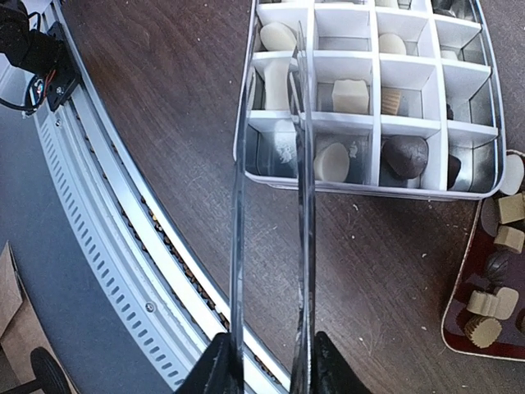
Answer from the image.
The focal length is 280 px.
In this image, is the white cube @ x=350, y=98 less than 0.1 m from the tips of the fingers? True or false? False
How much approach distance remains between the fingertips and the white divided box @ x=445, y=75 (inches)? 4.7 in
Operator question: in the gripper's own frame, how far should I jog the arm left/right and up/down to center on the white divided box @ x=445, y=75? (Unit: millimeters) Right: 128 mm / up: 101 mm
